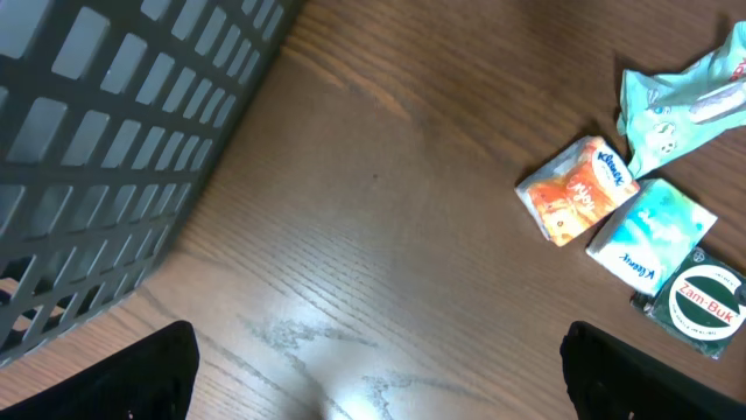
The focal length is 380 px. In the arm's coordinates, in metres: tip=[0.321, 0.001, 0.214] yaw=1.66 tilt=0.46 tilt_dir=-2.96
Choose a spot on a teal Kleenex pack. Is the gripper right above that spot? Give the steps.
Teal Kleenex pack: pixel (641, 245)
Going straight down, the gripper lands at: (386, 251)
Gap right in the picture ≈ 0.187 m
Gap up in the picture ≈ 0.010 m
Picture right, in the arm's axes = (cos(yaw), sin(yaw)) = (cos(1.66), sin(1.66)) = (-0.089, 0.996)
Picture up, in the arm's axes = (-sin(yaw), cos(yaw)) = (-0.996, -0.089)
Move = gap right * picture right + gap up * picture up = 0.187 * (-0.089, 0.996) + 0.010 * (-0.996, -0.089) = (-0.027, 0.185) m
Target = tip + move = (0.321, 0.001) + (-0.027, 0.185) = (0.294, 0.186) m
Distance to move = sqrt((-0.027)^2 + 0.185^2) = 0.187 m
Lined up (within 0.02 m)? 0.187 >= 0.02, so no
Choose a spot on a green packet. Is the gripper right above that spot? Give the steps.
Green packet: pixel (697, 308)
Going straight down, the gripper lands at: (386, 251)
Gap right in the picture ≈ 0.231 m
Gap up in the picture ≈ -0.037 m
Picture right, in the arm's axes = (cos(yaw), sin(yaw)) = (cos(1.66), sin(1.66)) = (-0.089, 0.996)
Picture up, in the arm's axes = (-sin(yaw), cos(yaw)) = (-0.996, -0.089)
Move = gap right * picture right + gap up * picture up = 0.231 * (-0.089, 0.996) + (-0.037) * (-0.996, -0.089) = (0.016, 0.233) m
Target = tip + move = (0.321, 0.001) + (0.016, 0.233) = (0.337, 0.234) m
Distance to move = sqrt(0.016^2 + 0.233^2) = 0.234 m
Lined up (within 0.02 m)? 0.234 >= 0.02, so no
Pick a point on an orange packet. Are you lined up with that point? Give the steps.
Orange packet: pixel (581, 186)
Going straight down, the gripper lands at: (386, 251)
Gap right in the picture ≈ 0.140 m
Gap up in the picture ≈ 0.053 m
Picture right, in the arm's axes = (cos(yaw), sin(yaw)) = (cos(1.66), sin(1.66)) = (-0.089, 0.996)
Picture up, in the arm's axes = (-sin(yaw), cos(yaw)) = (-0.996, -0.089)
Move = gap right * picture right + gap up * picture up = 0.140 * (-0.089, 0.996) + 0.053 * (-0.996, -0.089) = (-0.065, 0.135) m
Target = tip + move = (0.321, 0.001) + (-0.065, 0.135) = (0.256, 0.136) m
Distance to move = sqrt((-0.065)^2 + 0.135^2) = 0.150 m
Lined up (within 0.02 m)? 0.150 >= 0.02, so no
